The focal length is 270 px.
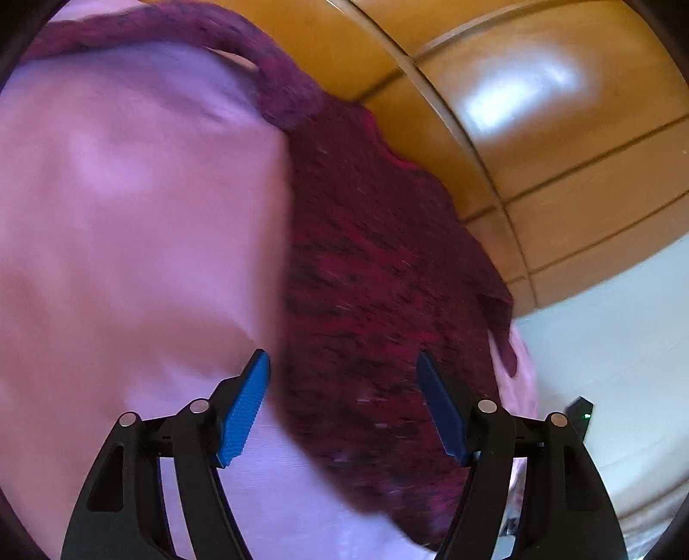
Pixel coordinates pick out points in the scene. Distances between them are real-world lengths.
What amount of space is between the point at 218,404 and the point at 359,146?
27.3 centimetres

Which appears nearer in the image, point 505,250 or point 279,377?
point 279,377

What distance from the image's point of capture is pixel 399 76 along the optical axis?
1.100 feet

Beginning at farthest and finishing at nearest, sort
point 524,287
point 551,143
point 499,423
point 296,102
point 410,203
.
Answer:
point 524,287 → point 551,143 → point 410,203 → point 296,102 → point 499,423

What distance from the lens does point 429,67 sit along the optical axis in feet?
1.029

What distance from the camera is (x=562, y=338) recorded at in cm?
90.8

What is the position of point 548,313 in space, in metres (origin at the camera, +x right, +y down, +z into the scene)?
(0.963, 0.118, 0.986)

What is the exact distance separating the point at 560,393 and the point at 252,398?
1309mm

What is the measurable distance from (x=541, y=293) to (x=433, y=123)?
2.986 ft

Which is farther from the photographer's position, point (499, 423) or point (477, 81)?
point (477, 81)

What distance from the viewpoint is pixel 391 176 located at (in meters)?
0.299

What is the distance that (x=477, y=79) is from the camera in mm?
314

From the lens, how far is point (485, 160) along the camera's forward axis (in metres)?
0.468

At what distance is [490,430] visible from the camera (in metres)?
0.060

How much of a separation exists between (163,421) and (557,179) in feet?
2.584

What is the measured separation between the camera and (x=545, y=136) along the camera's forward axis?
1.241 ft

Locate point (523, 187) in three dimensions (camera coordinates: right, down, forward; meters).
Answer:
(0.437, -0.250, 0.510)

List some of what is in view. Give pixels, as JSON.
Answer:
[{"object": "dark red marled knit sweater", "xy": [379, 280]}]
